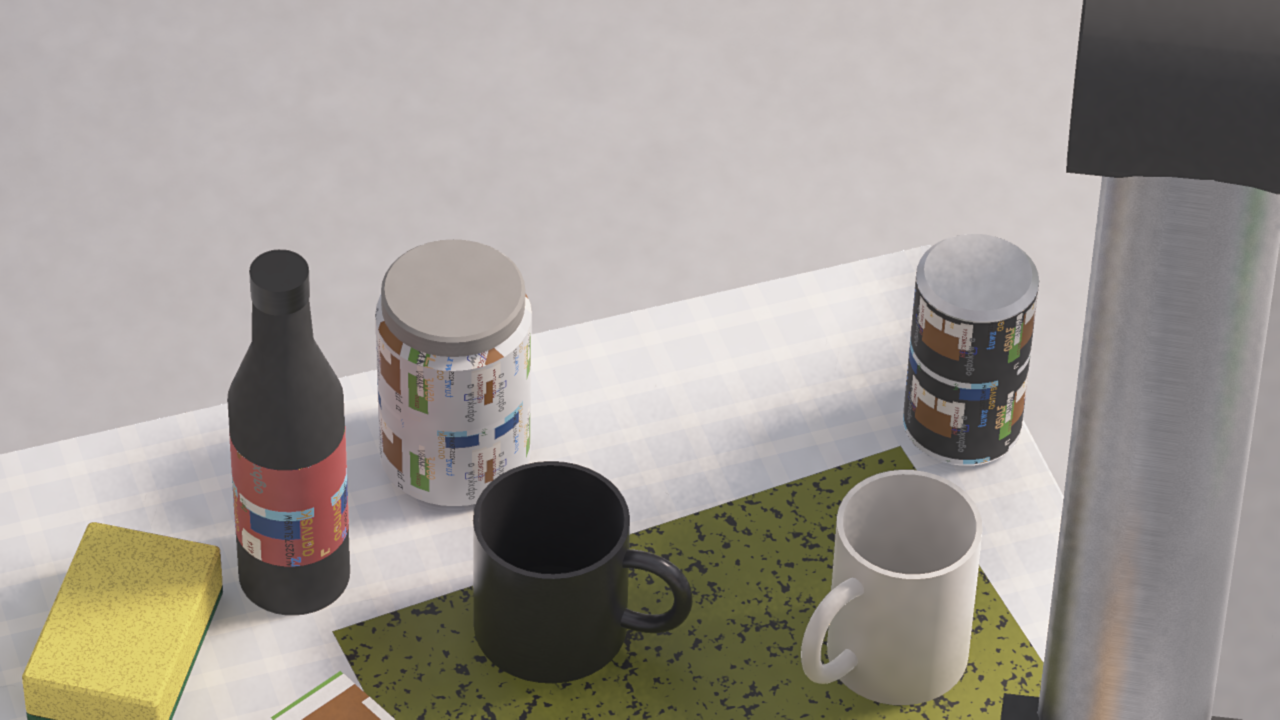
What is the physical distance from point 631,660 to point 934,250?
0.28 meters

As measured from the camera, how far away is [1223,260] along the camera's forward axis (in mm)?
2060

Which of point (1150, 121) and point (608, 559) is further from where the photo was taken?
point (608, 559)

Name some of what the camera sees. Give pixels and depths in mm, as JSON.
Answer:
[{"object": "bottle", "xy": [288, 450], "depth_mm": 2377}, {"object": "sponge", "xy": [123, 627], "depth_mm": 2416}]

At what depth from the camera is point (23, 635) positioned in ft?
8.07

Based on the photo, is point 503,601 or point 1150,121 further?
point 503,601

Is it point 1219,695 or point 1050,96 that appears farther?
point 1050,96

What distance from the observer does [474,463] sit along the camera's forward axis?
249.7 centimetres

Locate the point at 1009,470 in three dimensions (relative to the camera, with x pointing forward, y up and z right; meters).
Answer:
(2.554, -0.061, 0.203)

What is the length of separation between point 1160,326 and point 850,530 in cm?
38.0

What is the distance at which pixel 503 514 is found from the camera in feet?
8.04

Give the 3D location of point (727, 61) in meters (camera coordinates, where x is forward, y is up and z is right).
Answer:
(3.746, 0.241, 0.071)

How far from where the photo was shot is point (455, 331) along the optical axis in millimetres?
2434

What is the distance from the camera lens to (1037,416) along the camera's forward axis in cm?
348.4

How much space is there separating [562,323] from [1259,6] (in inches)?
62.04

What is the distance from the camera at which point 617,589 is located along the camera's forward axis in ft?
7.93

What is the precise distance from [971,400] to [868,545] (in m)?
0.12

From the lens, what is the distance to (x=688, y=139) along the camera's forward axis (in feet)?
12.08
